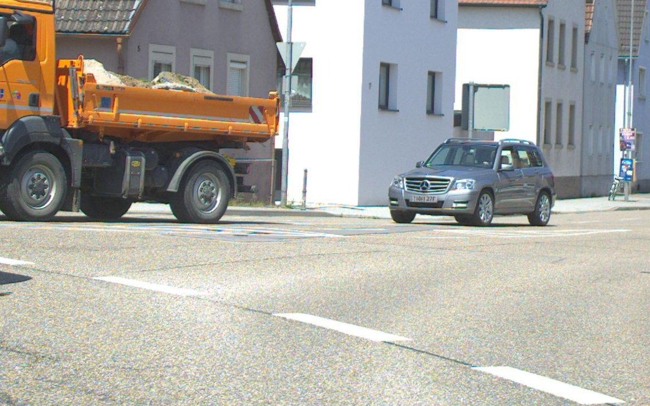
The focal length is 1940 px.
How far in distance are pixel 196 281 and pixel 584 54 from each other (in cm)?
5572

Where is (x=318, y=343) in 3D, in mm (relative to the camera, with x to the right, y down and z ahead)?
(-43, 921, 12809)

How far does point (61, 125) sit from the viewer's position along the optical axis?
25744 millimetres

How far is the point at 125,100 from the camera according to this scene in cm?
2669

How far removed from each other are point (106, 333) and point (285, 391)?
283 centimetres

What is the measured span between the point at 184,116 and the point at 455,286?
9.89 m

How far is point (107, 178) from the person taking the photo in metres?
28.0

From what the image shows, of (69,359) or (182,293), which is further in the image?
(182,293)

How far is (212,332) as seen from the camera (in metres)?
13.3

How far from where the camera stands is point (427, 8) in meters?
52.3

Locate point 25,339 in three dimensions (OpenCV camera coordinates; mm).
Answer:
(-1982, 898, 12852)

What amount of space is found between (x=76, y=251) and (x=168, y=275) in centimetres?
261

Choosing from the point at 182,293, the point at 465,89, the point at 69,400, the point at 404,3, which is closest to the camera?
the point at 69,400

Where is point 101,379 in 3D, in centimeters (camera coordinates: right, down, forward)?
(-127, 100, 1108)

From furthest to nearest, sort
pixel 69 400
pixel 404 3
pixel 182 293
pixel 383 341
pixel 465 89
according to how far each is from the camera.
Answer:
1. pixel 465 89
2. pixel 404 3
3. pixel 182 293
4. pixel 383 341
5. pixel 69 400

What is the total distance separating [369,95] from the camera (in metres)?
48.6

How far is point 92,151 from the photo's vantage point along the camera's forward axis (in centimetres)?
2626

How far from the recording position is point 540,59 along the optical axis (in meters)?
67.0

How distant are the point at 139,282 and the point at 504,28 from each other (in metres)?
51.8

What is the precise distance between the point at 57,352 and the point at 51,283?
4171 mm

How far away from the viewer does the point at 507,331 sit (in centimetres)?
1436

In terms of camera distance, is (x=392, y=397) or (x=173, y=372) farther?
(x=173, y=372)

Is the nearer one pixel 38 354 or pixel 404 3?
pixel 38 354
